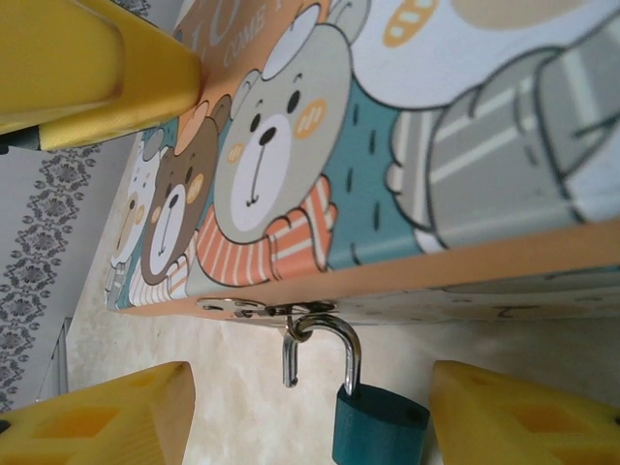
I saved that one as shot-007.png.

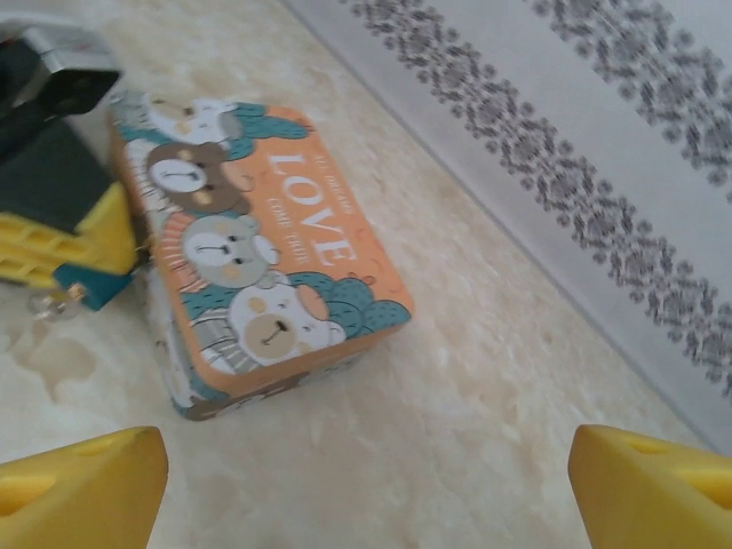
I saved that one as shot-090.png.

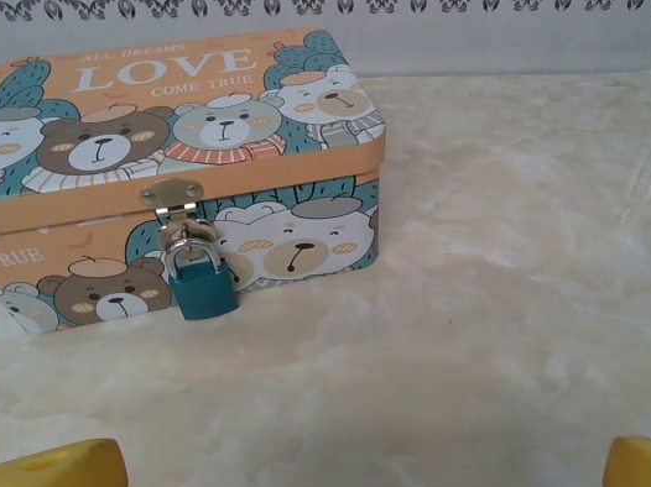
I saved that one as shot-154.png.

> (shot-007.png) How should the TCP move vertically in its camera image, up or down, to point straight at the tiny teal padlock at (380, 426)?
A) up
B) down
B)
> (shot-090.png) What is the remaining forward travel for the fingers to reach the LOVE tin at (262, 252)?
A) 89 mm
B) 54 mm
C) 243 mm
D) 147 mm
D)
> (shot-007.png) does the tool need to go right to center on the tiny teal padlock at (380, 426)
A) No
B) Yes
B)
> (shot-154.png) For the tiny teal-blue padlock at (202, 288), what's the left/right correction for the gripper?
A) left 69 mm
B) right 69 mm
A)
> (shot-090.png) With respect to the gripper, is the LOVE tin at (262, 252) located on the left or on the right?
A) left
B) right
A)
